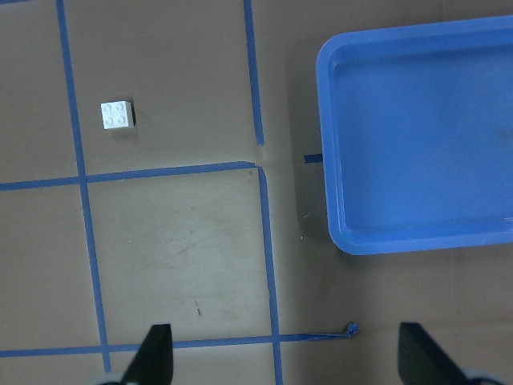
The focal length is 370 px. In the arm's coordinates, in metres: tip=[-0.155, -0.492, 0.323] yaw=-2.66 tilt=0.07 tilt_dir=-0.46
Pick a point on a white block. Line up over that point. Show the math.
White block: at (116, 112)
Going straight down, the gripper lands at: (280, 222)
Error right in the image ≈ -0.203 m
Error up in the image ≈ 0.147 m
Image right, in the arm's axes = (cos(yaw), sin(yaw)) = (cos(-2.66), sin(-2.66)) = (-0.886, -0.463)
Image up, in the arm's axes = (-sin(yaw), cos(yaw)) = (0.463, -0.886)
Move = error right × image right + error up × image up = -0.203 × (-0.886, -0.463) + 0.147 × (0.463, -0.886) = (0.248, -0.036) m
Goal = tip + move = (-0.155, -0.492) + (0.248, -0.036) = (0.093, -0.528) m
Length of the move = √(0.248² + (-0.036)²) = 0.251 m
Lined up already (within 0.02 m)? 0.251 ≥ 0.02, so no
